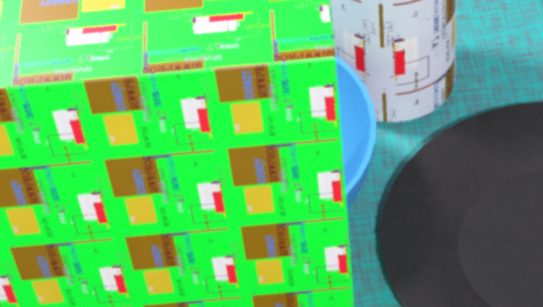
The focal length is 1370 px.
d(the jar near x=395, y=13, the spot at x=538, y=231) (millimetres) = 151
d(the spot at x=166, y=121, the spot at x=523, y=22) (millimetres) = 431
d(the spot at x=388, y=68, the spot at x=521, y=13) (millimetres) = 146
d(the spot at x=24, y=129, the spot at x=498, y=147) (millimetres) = 366
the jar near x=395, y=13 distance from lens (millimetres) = 790
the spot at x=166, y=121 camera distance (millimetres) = 548
